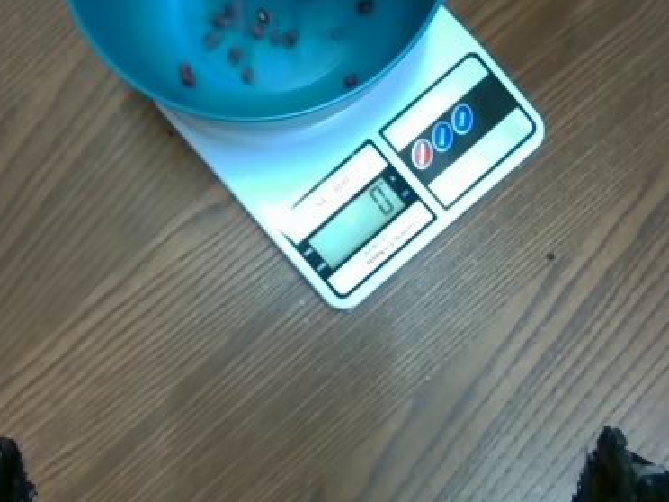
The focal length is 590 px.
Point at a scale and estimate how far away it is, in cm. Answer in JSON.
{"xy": [353, 177], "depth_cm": 31.2}
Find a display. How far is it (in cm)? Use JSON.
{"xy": [369, 213], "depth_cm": 31.3}
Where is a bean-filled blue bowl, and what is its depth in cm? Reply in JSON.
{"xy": [249, 29], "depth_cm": 30.6}
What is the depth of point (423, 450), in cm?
31.8
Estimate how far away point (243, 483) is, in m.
0.321
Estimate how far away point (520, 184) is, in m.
0.327
